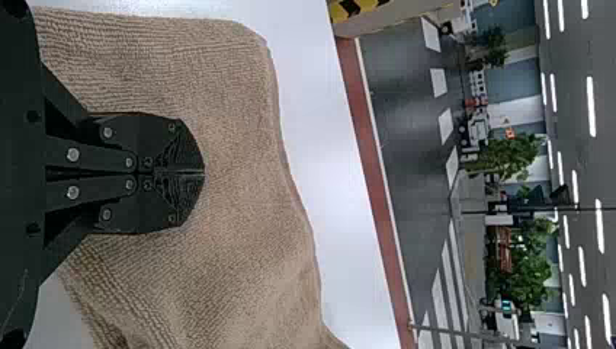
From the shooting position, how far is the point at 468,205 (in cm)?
697.2

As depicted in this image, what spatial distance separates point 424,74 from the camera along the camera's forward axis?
5.441 metres

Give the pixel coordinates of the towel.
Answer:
(240,182)

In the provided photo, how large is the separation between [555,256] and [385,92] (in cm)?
1246.3

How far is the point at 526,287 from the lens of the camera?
28.359 feet

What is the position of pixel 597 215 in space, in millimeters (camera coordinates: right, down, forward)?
(6439, 949, 6929)

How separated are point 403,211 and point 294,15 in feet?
11.196

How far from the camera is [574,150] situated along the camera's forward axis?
27.306ft

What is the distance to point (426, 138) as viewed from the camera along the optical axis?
495.4cm

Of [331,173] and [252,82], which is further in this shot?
[331,173]

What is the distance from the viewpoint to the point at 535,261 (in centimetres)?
943.5

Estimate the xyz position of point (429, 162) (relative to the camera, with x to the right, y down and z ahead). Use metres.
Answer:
(1.914, -0.176, 4.967)

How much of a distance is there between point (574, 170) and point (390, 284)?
8675mm

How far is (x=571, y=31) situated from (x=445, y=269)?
6658 millimetres

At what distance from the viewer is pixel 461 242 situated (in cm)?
644.6

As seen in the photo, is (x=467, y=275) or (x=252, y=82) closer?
(x=252, y=82)

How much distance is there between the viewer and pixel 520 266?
9.389 meters
